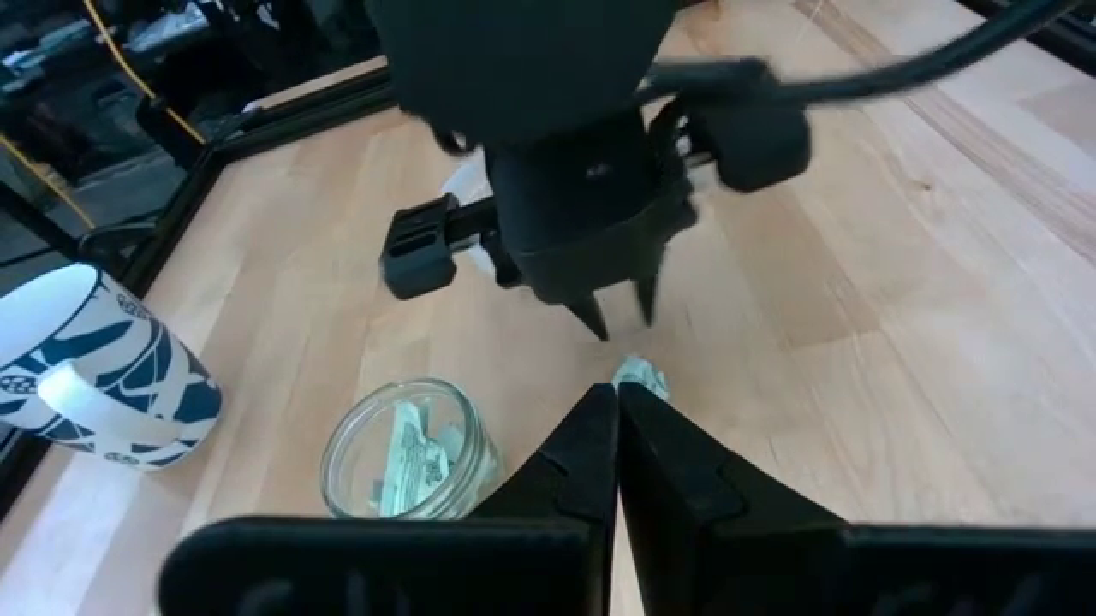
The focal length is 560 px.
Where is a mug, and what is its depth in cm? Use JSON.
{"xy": [108, 390], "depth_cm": 28.0}
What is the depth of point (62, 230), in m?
2.46
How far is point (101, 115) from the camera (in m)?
2.75
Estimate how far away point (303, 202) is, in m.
0.51
